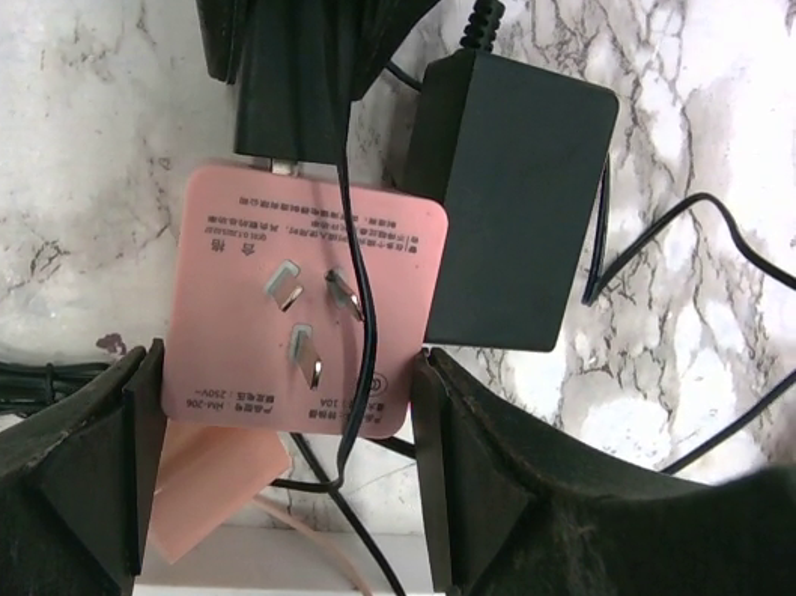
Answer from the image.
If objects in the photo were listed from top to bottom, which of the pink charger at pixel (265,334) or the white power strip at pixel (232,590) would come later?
The white power strip.
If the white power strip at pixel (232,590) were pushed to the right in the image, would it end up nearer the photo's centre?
Yes.
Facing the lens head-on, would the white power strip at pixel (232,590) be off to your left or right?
Right.
